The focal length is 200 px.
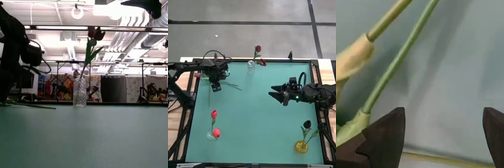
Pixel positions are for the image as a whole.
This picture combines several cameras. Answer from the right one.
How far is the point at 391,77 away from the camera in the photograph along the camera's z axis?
4.63 inches

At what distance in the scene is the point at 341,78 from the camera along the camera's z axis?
98 millimetres

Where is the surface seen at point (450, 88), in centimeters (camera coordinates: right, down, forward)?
(1.9, 0.3, 11.9)

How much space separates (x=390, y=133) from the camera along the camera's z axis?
0.07m

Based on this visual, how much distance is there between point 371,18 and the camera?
0.10 metres

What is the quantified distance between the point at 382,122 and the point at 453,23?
2.42 inches

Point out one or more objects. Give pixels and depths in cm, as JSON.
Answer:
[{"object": "thin stem", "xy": [441, 160], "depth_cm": 14.4}]

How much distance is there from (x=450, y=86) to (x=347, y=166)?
0.276 ft

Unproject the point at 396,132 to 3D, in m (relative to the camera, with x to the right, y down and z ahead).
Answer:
(-0.010, 0.020, 0.082)

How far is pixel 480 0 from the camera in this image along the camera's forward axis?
3.76 inches

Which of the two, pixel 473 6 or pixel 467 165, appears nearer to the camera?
pixel 473 6

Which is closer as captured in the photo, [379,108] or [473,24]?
[473,24]

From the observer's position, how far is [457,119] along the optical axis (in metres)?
0.13

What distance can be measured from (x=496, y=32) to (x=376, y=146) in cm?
8.2

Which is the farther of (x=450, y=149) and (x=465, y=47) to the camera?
(x=450, y=149)

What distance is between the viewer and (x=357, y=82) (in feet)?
0.39

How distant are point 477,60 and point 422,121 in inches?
2.12

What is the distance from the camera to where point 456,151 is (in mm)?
141
